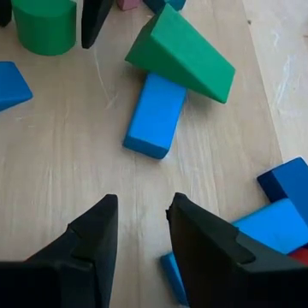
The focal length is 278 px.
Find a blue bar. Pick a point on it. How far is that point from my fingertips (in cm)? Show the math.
Where the fingertips would meet: at (145, 203), depth ≈ 10.9 cm
Blue bar: at (155, 115), depth ≈ 15.3 cm
Forward = object depth − fingertip depth = 15.3 − 10.9 = 4.4 cm
Right of the fingertips ≈ 1.0 cm
Down from the fingertips ≈ -4.1 cm
Straight-line distance = √(forward² + right² + down²) = √(4.4² + 1.0² + (-4.1)²) = 6.1 cm
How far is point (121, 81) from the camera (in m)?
0.176
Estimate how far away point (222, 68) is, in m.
0.167
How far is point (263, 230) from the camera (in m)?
0.137
